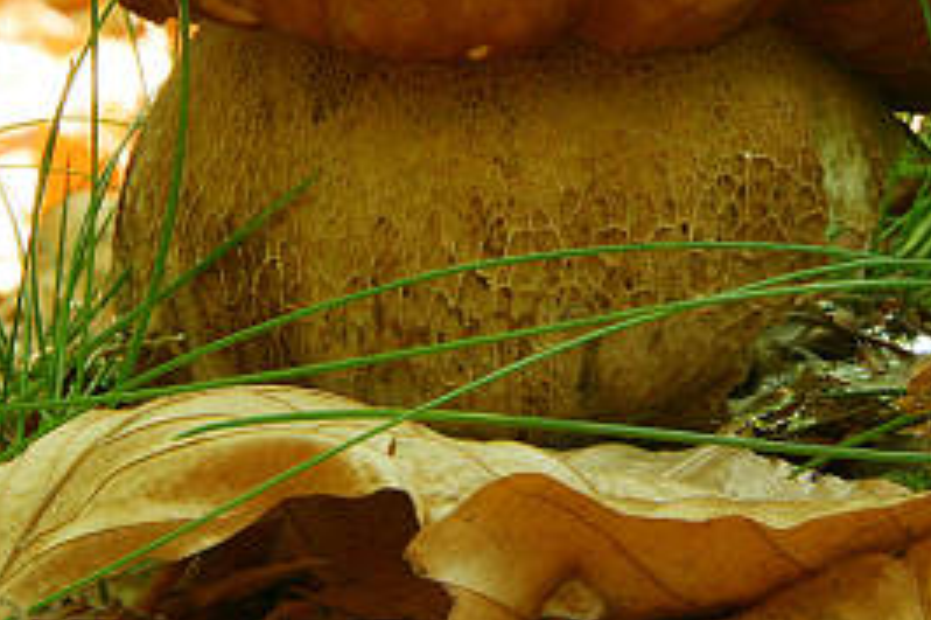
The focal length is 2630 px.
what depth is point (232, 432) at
256 millimetres.
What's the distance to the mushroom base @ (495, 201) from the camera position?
299 millimetres.
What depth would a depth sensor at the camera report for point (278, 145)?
309 millimetres.
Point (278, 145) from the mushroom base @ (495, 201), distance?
29 millimetres.
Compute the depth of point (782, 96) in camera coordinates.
318 millimetres.
